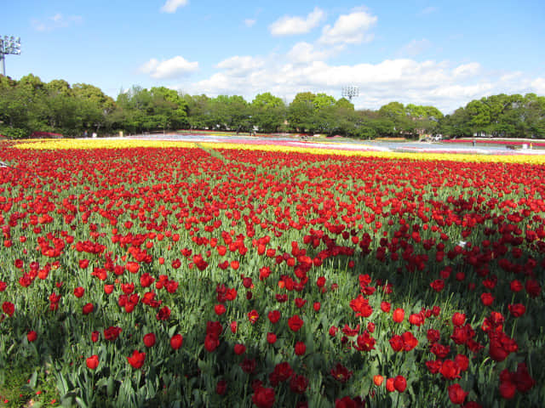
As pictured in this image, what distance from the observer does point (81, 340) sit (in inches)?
81.2

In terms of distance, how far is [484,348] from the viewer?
202 centimetres

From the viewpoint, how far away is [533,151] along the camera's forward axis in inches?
1195

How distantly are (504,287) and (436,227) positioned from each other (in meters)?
1.32

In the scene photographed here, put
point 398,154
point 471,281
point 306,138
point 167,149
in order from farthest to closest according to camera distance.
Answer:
1. point 306,138
2. point 398,154
3. point 167,149
4. point 471,281

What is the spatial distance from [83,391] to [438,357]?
6.50ft

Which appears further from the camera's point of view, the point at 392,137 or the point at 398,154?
the point at 392,137

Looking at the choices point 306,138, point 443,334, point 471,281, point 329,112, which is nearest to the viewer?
point 443,334

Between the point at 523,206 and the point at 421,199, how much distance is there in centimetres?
192

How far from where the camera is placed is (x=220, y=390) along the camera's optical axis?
5.07 feet

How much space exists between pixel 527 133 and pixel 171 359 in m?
93.1

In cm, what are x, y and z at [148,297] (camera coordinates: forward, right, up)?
(217, -80, -61)

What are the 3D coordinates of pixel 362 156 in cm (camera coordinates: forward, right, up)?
(1560, 415, 219)

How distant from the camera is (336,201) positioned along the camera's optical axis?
20.9 ft

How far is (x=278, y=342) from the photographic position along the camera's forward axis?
7.00ft

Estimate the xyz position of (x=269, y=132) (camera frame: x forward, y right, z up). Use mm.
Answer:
(69625, -615, 14847)

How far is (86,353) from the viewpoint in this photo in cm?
204

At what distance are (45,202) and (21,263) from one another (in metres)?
2.62

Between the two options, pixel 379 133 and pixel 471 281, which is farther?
pixel 379 133

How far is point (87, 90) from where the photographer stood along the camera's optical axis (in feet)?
227

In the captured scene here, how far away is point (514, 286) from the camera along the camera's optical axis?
7.61 feet

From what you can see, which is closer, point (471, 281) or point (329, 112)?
point (471, 281)

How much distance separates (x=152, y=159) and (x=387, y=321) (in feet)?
38.0
